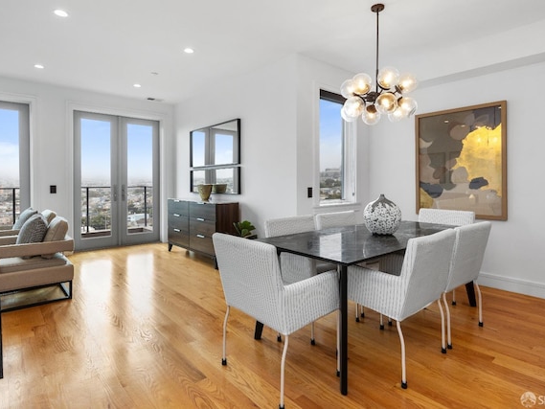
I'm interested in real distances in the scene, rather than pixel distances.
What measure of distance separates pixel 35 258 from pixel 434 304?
3.76 m

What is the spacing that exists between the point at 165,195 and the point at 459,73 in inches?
197

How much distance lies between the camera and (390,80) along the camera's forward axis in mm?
2597

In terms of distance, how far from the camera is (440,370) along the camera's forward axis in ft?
6.57

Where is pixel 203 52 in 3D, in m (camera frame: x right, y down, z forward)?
(-0.78, -1.71, 3.82)

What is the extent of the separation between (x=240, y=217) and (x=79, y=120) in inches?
126

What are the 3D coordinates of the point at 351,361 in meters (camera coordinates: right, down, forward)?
(0.50, 0.99, 2.12)

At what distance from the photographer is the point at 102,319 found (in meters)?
2.79

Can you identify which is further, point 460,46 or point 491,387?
point 460,46

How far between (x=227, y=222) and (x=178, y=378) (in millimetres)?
2718

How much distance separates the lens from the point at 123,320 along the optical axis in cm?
277

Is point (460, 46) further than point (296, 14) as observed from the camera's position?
Yes

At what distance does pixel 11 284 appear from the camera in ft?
9.88

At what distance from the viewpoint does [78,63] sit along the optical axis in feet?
13.7

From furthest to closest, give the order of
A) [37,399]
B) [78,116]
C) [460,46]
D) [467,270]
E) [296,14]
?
1. [78,116]
2. [460,46]
3. [296,14]
4. [467,270]
5. [37,399]

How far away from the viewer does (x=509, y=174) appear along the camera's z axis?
3.46 m

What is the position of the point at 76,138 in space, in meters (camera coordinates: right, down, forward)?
(-3.15, -1.06, 5.49)

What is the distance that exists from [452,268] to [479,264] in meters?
0.51

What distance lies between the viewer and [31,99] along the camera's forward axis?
4.95 m

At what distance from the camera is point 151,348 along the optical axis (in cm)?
231

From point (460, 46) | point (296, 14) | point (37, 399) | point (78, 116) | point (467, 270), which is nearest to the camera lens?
point (37, 399)

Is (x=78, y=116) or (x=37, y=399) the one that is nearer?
(x=37, y=399)

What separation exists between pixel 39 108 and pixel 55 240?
2844mm
